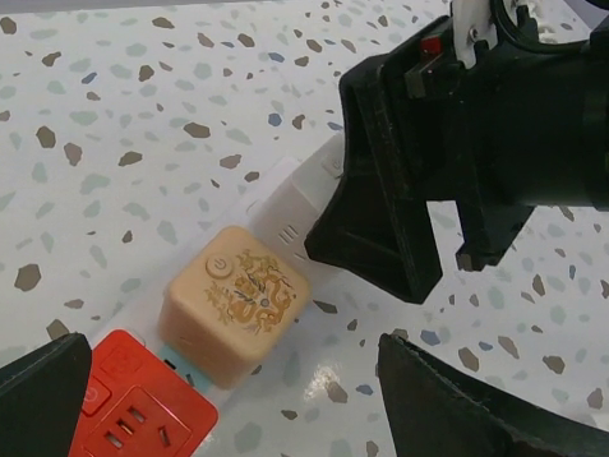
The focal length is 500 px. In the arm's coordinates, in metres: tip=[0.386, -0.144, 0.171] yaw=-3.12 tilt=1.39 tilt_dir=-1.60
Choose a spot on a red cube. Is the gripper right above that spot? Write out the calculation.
Red cube: at (130, 427)
Where the gripper would land: (199, 404)
Offset right in the image ≈ -0.027 m
Offset up in the image ≈ -0.010 m
Image right, in the arm's axes = (cos(yaw), sin(yaw)) = (cos(-3.12), sin(-3.12)) = (-1.000, -0.022)
Image up, in the arm's axes = (-sin(yaw), cos(yaw)) = (0.022, -1.000)
Move = offset right × image right + offset up × image up = -0.027 × (-1.000, -0.022) + (-0.010) × (0.022, -1.000) = (0.027, 0.011) m
Target = tip + move = (0.386, -0.144) + (0.027, 0.011) = (0.413, -0.133) m
Length of the move = √(0.027² + 0.011²) = 0.029 m
Lined up (within 0.02 m)? 0.029 ≥ 0.02, so no
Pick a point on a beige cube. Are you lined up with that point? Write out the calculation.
Beige cube: at (235, 303)
Where the gripper would land: (199, 404)
Offset right in the image ≈ 0.014 m
Offset up in the image ≈ 0.049 m
Image right, in the arm's axes = (cos(yaw), sin(yaw)) = (cos(-3.12), sin(-3.12)) = (-1.000, -0.022)
Image up, in the arm's axes = (-sin(yaw), cos(yaw)) = (0.022, -1.000)
Move = offset right × image right + offset up × image up = 0.014 × (-1.000, -0.022) + 0.049 × (0.022, -1.000) = (-0.013, -0.049) m
Target = tip + move = (0.386, -0.144) + (-0.013, -0.049) = (0.373, -0.193) m
Length of the move = √((-0.013)² + (-0.049)²) = 0.051 m
Lined up (within 0.02 m)? 0.051 ≥ 0.02, so no
